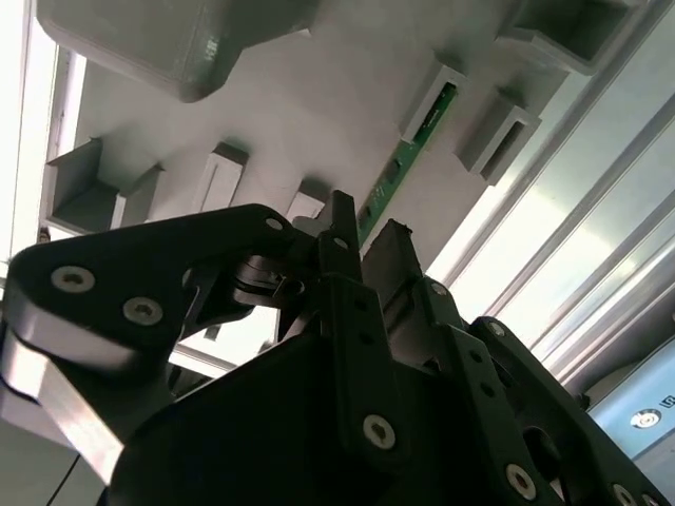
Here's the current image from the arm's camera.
| pixel (x=110, y=274) distance from viewpoint | 7.5 centimetres |
| pixel (x=627, y=388) distance from pixel (x=359, y=140) | 22.1 centimetres |
| distance camera to pixel (x=359, y=140) | 21.0 centimetres |
